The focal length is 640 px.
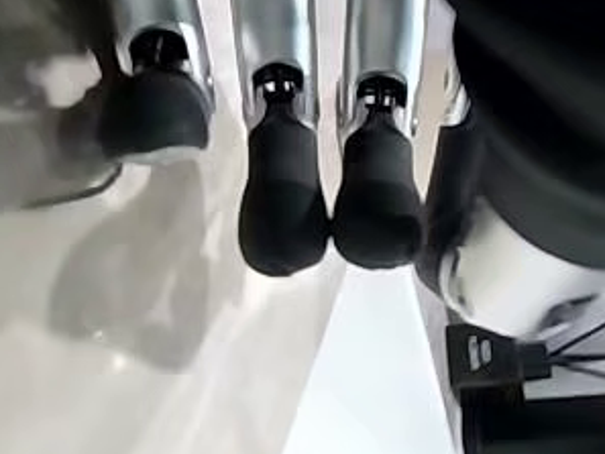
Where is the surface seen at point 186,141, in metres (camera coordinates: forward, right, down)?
(0.120, -0.021, -0.016)

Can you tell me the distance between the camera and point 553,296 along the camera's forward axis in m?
0.097

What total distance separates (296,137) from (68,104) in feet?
0.142

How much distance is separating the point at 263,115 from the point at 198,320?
0.075 metres

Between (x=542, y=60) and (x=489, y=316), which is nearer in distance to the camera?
(x=542, y=60)

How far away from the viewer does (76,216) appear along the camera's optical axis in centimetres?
12.5

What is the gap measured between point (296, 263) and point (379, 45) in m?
0.047

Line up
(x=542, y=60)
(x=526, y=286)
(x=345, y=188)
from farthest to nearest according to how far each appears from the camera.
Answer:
(x=345, y=188), (x=526, y=286), (x=542, y=60)

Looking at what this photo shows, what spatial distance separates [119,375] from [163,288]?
0.082 feet

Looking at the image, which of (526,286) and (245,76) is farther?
(245,76)

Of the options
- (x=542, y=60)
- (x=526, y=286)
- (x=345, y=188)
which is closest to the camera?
(x=542, y=60)

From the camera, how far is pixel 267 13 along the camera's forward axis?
4.82 inches

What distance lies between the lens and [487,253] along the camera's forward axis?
9.9 centimetres

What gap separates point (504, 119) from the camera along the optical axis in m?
0.072

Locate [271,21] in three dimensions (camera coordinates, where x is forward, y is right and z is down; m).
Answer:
(0.125, -0.006, -0.041)

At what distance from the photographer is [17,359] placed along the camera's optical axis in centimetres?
11.3

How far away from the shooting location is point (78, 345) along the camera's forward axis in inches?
5.12

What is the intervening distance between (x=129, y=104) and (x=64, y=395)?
56 millimetres

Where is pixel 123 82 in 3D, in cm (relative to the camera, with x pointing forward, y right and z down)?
(12.6, -3.5, -2.8)

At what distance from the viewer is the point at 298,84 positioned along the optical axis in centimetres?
13.8

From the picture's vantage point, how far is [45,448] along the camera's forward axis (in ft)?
0.402
